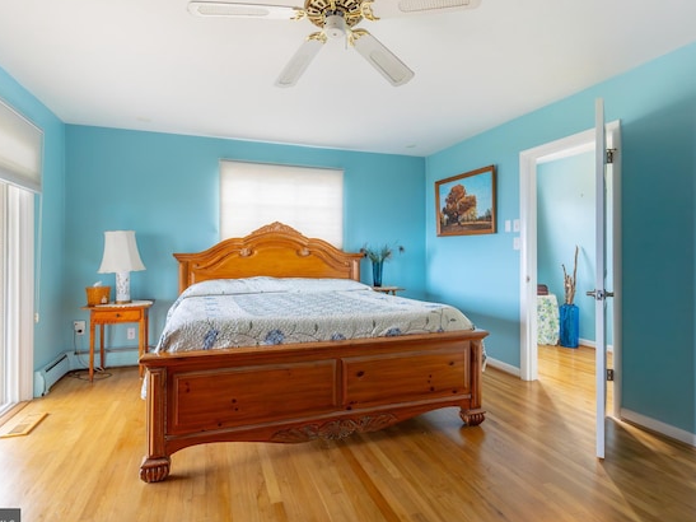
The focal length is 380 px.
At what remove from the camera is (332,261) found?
4.30 metres

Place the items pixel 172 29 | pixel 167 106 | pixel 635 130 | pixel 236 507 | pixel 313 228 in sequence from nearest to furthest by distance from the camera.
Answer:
pixel 236 507 → pixel 172 29 → pixel 635 130 → pixel 167 106 → pixel 313 228

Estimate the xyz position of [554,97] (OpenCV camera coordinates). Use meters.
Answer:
(1.64, -1.30, 3.08)

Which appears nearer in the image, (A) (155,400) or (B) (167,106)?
(A) (155,400)

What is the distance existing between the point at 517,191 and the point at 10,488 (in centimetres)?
399

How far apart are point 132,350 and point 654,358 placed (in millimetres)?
4333

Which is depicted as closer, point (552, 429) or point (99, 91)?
point (552, 429)

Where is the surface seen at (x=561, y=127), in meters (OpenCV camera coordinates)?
(1.71, -1.07, 3.11)

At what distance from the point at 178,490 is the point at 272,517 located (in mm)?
510

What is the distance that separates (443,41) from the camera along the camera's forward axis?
7.41 ft

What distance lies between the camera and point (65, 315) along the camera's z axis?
11.7 feet

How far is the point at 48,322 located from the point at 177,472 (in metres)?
2.25

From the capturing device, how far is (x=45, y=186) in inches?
124

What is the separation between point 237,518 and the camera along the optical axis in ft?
5.09

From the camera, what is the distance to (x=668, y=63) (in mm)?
2421

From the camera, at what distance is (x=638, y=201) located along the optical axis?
8.43 feet

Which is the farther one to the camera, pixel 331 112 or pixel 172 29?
pixel 331 112

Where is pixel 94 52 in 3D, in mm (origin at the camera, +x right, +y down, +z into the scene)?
(-1573, -1289, 2338)

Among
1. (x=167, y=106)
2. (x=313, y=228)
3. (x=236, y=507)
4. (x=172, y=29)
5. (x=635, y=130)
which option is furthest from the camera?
(x=313, y=228)

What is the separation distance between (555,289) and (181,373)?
4.81 m

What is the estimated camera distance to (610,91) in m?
2.75

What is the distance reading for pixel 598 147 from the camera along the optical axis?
2154 millimetres

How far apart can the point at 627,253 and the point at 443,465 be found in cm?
190
